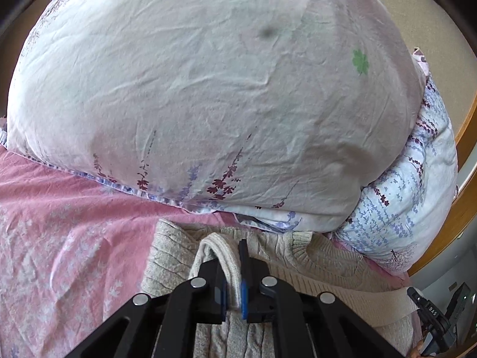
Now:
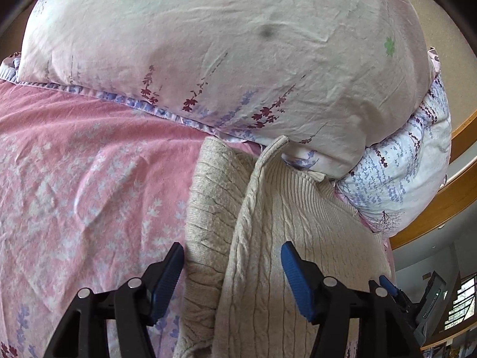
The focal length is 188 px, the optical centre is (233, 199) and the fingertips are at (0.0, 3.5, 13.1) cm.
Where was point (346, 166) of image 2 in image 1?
[338, 217]
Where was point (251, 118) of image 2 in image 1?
[207, 192]
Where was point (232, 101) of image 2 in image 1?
[179, 178]
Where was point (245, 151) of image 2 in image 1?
[213, 223]
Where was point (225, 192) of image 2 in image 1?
[174, 275]
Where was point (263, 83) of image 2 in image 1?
[205, 155]
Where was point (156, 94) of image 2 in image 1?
[110, 177]
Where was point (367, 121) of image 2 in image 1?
[353, 164]
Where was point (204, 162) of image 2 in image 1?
[154, 246]
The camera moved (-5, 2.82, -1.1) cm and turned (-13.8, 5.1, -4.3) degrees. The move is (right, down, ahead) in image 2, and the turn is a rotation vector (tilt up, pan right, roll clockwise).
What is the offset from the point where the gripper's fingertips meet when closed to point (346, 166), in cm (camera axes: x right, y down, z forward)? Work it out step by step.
In image 1: (338, 217)
Lens distortion: too large to triangulate
Depth by eye ~ 23.9 cm
Right of the camera ~ 16.6 cm
Down from the camera ~ -4.9 cm
Offset = (right, down, depth) - fingertips = (16.6, -4.9, 23.9) - (0.0, 3.5, 13.1) = (16.6, -8.4, 10.8) cm
Would closing now pinch that exact spot? no
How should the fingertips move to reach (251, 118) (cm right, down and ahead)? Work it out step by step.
In image 1: (207, 192)
Lens distortion: small
Corrected for the turn = (207, 192) rotated by (13.8, -5.1, 4.3) degrees = (191, 142)
Disparity in x = 191 - 251 = -60 px
Pixels from centre = 191 - 233 = -42 px
Depth = (focal length * move right - pixels from centre * move ahead) / disparity = (188 * (-5) - (-42) * (-1.1)) / (-60) = (-940 - 46.2) / (-60) = -986.2 / (-60) = 16.4 cm
Right of the camera ~ 1.7 cm
Down from the camera ~ -7.6 cm
Offset = (right, down, depth) - fingertips = (1.7, -7.6, 16.4) - (0.0, 3.5, 13.1) = (1.7, -11.1, 3.3) cm
Would closing now pinch that exact spot? no
